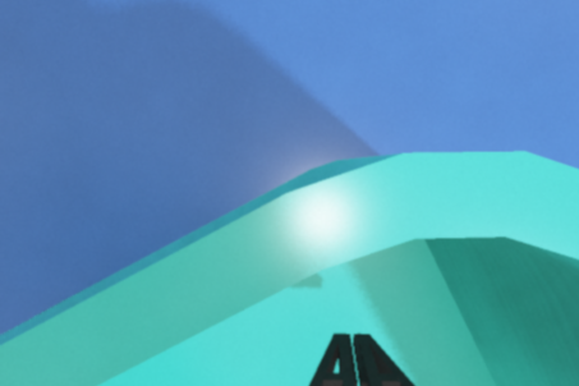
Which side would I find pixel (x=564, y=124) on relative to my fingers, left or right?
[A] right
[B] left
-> [A]
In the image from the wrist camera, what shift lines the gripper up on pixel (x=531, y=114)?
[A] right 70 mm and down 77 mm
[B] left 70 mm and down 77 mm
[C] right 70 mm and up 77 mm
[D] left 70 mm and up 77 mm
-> [C]
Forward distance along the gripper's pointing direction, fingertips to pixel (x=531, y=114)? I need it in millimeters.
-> 24 mm
